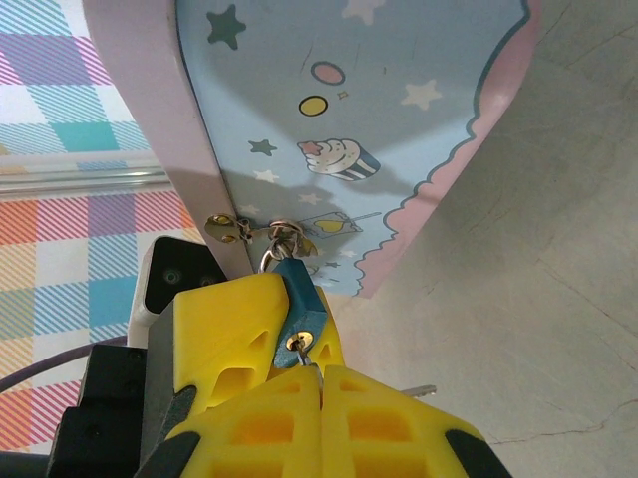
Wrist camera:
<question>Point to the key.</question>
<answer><304, 357></answer>
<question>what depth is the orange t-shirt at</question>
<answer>No orange t-shirt in view, so I can't say.</answer>
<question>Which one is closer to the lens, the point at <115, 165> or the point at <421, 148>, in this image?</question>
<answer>Out of the point at <115, 165> and the point at <421, 148>, closest to the camera is the point at <421, 148>.</answer>
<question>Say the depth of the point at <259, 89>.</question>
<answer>Seen from the camera, the point at <259, 89> lies at a depth of 3.0 in.</answer>
